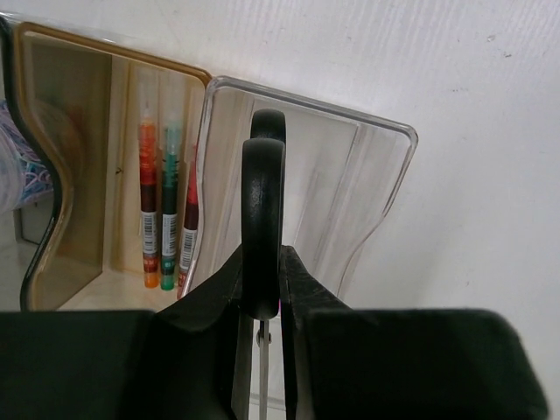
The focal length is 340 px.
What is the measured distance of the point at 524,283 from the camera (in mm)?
210

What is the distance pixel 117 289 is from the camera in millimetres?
236

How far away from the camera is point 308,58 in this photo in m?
0.18

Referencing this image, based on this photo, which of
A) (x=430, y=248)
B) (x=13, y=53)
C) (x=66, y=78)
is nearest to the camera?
(x=13, y=53)

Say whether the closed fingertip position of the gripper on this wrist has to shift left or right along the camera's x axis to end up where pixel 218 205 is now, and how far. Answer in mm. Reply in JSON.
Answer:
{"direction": "left", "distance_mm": 34}

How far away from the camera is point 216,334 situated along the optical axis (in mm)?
65

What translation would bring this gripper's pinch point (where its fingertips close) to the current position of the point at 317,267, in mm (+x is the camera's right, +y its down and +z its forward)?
(29, 18, 76)

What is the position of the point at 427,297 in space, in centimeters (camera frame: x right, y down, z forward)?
(9.5, 5.4, 22.2)

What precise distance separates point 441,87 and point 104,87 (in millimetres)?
183

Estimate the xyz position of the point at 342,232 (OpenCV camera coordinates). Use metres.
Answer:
(0.037, 0.011, 0.214)

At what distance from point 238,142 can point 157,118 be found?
0.05 m

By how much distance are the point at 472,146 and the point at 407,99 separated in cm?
4.4

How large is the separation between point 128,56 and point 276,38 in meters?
0.08

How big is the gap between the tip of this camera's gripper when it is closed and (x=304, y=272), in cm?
4.3

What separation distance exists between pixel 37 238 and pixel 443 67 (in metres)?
0.29

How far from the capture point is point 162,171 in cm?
20.6

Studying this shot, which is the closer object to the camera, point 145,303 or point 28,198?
point 28,198

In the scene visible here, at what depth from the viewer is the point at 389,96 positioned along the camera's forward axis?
18.1cm

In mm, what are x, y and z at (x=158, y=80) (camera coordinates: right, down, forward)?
(-69, -75, 191)

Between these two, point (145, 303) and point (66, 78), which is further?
point (145, 303)

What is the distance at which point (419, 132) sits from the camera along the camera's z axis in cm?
18.5

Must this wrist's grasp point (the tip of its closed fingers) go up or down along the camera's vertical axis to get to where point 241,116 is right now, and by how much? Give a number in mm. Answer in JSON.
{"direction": "up", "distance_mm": 72}

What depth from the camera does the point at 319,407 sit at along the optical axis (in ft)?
0.10

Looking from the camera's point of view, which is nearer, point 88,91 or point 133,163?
point 88,91

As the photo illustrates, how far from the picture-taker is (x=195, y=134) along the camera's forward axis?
0.20m

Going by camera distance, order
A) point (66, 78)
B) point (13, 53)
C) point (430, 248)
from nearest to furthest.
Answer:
point (13, 53)
point (66, 78)
point (430, 248)

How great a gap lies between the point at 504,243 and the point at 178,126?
0.20 metres
